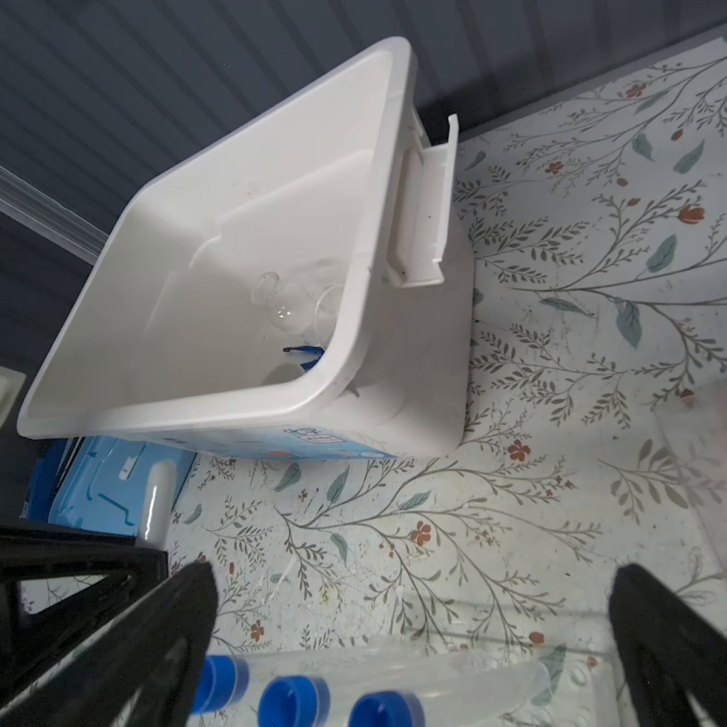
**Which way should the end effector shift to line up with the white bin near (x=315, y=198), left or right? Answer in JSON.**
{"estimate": "left"}

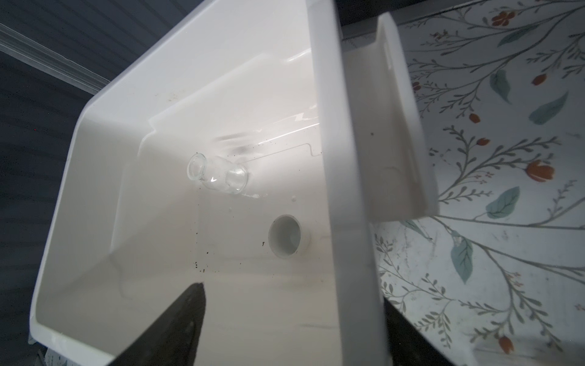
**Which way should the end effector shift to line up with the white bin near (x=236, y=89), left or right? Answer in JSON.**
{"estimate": "left"}

